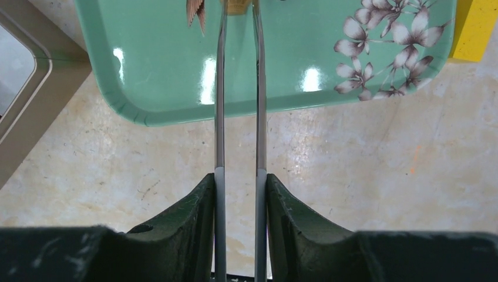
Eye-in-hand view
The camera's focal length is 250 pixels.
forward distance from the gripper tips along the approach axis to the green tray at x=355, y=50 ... 13.0 centimetres
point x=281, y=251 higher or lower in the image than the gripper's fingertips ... lower
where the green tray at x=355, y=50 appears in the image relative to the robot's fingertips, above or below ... above
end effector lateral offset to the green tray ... 10.0 centimetres right
